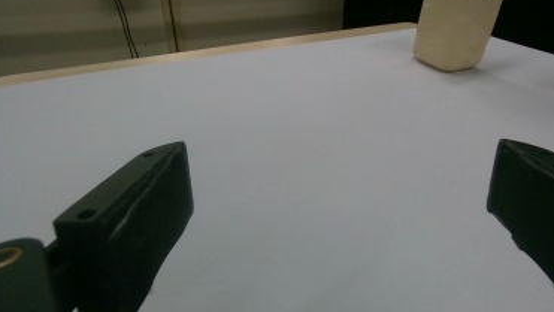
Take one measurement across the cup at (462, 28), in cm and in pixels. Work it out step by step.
Actual span ≈ 9.5 cm
Edge pixels: (420, 17), (488, 35)
Span in pixels = √((488 − 420)² + (35 − 17)²) = 70 px
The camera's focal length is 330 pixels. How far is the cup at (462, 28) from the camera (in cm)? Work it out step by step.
Depth = focal length × actual span ÷ span in pixels = 330 × 9.5 ÷ 70 = 44.8 cm
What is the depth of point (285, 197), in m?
0.23
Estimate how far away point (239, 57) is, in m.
0.46
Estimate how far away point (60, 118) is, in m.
0.30
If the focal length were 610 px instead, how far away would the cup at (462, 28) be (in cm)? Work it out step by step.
Depth = focal length × actual span ÷ span in pixels = 610 × 9.5 ÷ 70 = 82.8 cm
